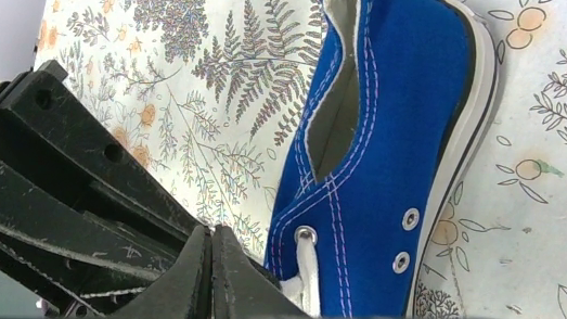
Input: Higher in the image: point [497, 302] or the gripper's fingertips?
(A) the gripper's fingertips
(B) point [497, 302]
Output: A
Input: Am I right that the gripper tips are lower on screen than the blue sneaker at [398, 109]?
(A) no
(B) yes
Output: B
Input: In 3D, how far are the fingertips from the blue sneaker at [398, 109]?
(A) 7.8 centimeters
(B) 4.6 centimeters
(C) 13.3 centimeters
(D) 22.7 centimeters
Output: A
